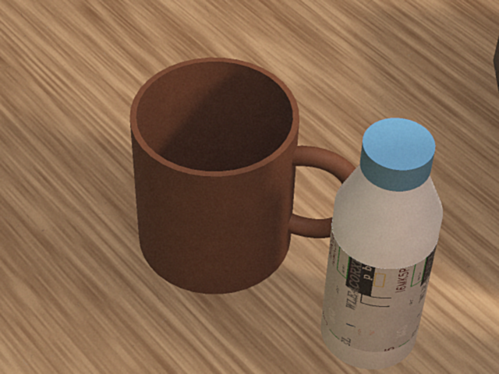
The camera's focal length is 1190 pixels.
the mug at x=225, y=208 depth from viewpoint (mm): 553
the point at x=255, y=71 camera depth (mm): 585
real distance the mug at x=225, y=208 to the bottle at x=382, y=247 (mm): 84
